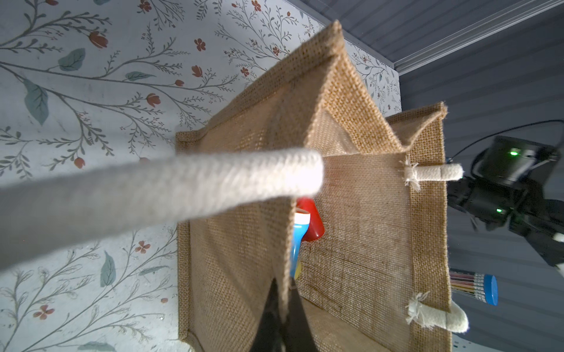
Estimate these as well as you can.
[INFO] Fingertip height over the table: 9 inches.
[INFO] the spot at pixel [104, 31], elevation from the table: 0 inches.
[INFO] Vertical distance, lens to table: 12 inches.
